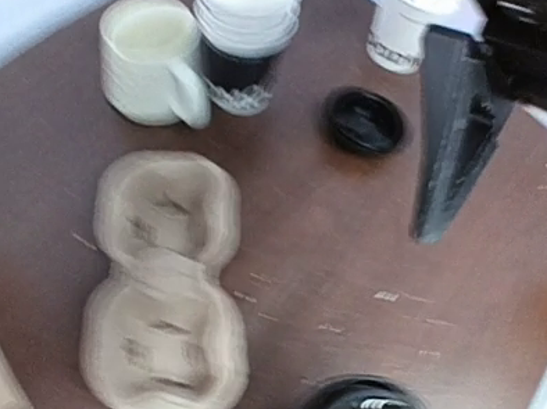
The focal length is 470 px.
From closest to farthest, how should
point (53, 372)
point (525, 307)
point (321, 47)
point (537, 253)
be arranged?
point (53, 372) < point (525, 307) < point (537, 253) < point (321, 47)

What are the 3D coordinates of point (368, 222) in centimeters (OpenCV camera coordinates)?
(9.1, 1.7, 43.9)

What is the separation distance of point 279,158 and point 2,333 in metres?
0.305

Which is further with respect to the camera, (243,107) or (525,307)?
(243,107)

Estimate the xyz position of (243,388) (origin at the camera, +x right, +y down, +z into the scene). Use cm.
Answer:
(-2.5, 14.4, 34.7)

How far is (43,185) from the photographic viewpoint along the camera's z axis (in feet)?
1.349

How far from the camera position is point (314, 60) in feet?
1.783

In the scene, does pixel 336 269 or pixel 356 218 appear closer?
pixel 336 269

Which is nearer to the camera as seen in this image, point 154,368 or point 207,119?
point 154,368

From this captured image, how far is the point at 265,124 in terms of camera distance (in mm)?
481

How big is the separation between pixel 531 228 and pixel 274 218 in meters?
0.288

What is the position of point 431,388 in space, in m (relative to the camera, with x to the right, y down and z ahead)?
(0.133, 0.158, 0.363)

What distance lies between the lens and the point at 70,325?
35.2 centimetres

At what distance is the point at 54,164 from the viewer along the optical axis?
1.393ft

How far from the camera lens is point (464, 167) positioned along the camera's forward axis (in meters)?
0.172

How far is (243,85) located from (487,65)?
0.323 m

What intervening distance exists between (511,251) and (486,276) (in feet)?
0.160

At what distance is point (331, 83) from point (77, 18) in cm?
33.3

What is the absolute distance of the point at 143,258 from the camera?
0.345 metres

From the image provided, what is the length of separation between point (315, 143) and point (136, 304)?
0.243 meters

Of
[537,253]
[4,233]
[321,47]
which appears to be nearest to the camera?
[4,233]

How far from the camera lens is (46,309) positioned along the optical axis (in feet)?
1.162

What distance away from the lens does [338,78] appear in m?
0.533
